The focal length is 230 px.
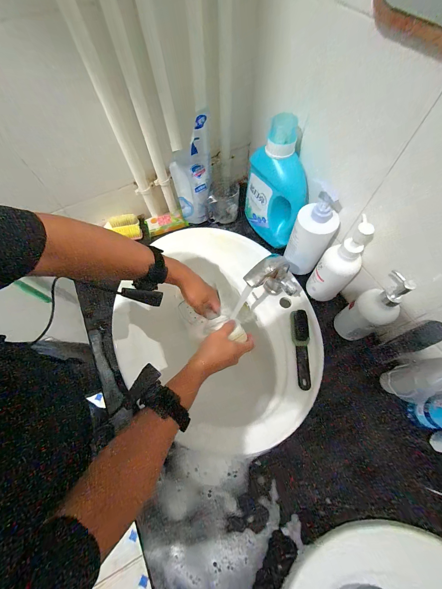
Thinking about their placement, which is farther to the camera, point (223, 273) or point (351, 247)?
point (223, 273)

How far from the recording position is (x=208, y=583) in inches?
14.43

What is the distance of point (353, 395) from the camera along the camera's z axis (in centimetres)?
47.0

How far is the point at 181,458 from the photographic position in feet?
1.419

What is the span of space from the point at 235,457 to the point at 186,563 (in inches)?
6.62

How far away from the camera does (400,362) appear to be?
448mm

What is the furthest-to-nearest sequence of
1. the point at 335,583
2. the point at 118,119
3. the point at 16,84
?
the point at 118,119 > the point at 16,84 > the point at 335,583

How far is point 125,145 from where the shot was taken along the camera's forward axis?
0.538m

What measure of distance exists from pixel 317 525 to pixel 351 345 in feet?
1.059

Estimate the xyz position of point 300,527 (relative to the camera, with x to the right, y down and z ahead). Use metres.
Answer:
(0.133, 0.392, 0.390)

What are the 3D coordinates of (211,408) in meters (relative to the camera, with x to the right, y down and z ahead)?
(-0.020, 0.236, 0.479)

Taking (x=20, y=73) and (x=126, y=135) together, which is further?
(x=126, y=135)

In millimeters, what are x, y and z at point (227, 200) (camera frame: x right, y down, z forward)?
(17, -245, 605)

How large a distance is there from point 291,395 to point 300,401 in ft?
0.062

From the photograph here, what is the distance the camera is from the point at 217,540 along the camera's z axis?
15.26 inches

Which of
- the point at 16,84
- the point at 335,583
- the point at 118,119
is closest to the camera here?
the point at 335,583

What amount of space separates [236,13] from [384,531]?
0.916 metres

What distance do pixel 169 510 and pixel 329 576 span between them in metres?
0.266

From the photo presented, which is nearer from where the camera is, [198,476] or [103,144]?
[198,476]

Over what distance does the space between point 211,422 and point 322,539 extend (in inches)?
9.74

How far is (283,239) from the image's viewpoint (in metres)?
0.598

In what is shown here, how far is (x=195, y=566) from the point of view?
376 millimetres

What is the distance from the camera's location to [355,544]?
36.5 cm
